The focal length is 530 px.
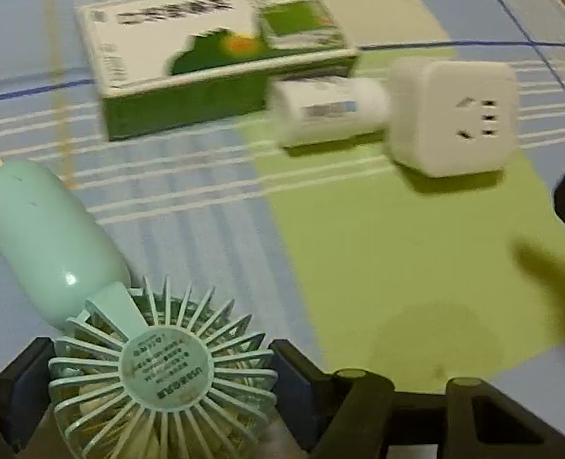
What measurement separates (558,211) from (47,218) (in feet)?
0.580

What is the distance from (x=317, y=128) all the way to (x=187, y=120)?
5.4 centimetres

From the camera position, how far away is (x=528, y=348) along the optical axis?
0.206m

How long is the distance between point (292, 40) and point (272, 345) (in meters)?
0.137

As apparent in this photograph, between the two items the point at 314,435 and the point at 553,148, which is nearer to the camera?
the point at 314,435

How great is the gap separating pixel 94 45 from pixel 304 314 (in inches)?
5.28

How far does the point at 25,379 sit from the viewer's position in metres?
0.105

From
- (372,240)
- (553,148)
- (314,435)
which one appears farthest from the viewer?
(553,148)

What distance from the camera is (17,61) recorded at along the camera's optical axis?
0.724 feet

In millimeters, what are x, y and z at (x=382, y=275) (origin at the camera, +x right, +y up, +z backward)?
(40, -18, -207)

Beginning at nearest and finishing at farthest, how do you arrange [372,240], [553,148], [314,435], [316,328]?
[314,435], [316,328], [372,240], [553,148]

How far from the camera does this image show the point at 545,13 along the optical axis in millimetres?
345

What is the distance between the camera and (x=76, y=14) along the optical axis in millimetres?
242

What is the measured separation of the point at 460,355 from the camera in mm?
198

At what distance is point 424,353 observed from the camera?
0.639ft

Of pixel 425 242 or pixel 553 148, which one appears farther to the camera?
pixel 553 148

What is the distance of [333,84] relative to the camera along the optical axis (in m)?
0.217

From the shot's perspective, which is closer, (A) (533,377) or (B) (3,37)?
(A) (533,377)

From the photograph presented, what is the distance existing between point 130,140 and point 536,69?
10.06 inches

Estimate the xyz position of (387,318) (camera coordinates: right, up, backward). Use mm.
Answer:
(41, -33, -199)

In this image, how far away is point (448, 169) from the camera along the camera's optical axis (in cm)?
21.7

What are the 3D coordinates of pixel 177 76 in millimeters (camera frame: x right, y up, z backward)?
(-39, 59, -197)

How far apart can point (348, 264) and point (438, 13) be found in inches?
7.59
